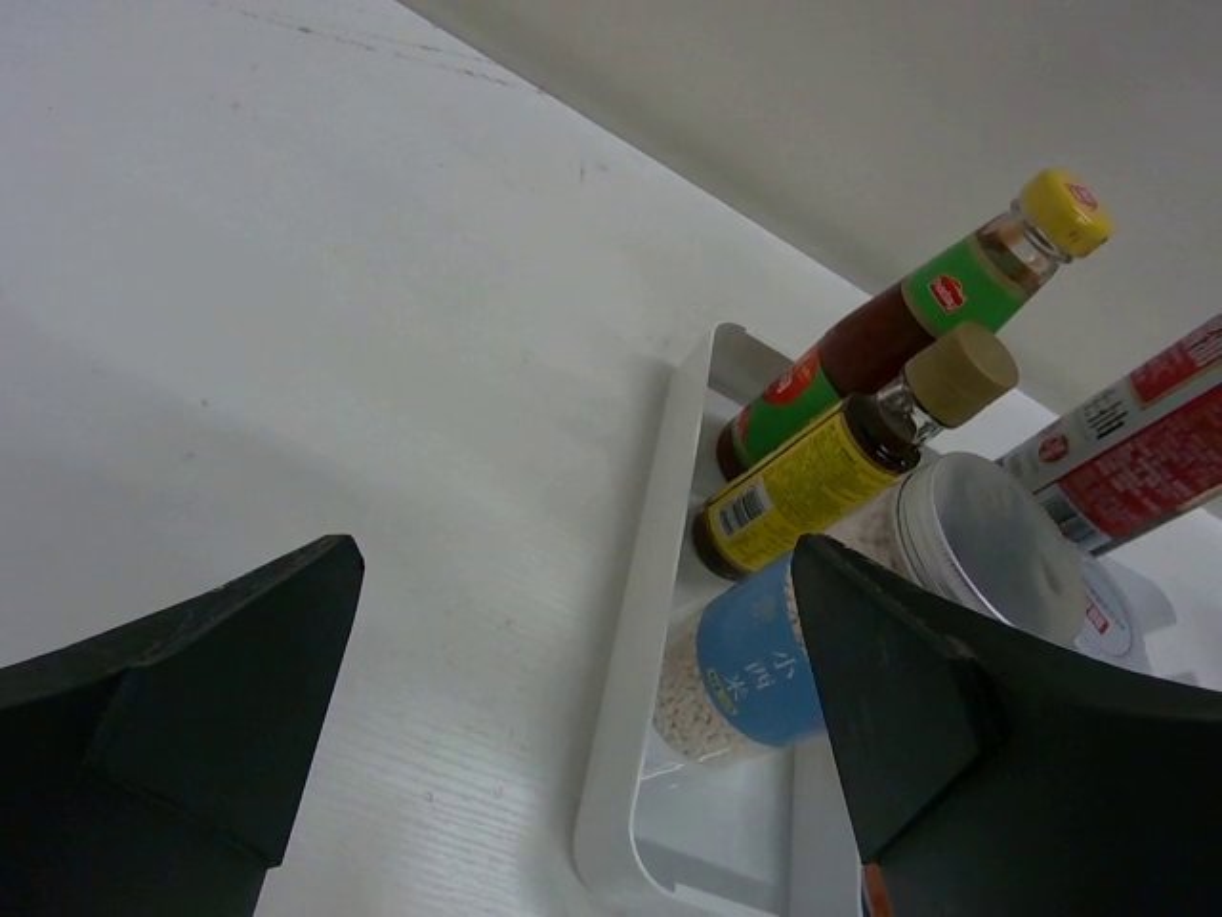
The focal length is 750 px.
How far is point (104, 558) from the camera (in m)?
0.234
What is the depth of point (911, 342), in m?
0.294
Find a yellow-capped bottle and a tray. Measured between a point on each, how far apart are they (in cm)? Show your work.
Yellow-capped bottle: pixel (1054, 224), depth ~ 25.3 cm
Tray: pixel (745, 839), depth ~ 28.4 cm
Gap across the image ~ 24.7 cm
Depth gap = 28.4 - 25.3 = 3.1 cm
Straight-line distance = sqrt(gap across the image**2 + depth gap**2) = sqrt(24.7**2 + 3.1**2) = 24.9 cm
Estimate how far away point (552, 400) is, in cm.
35.9
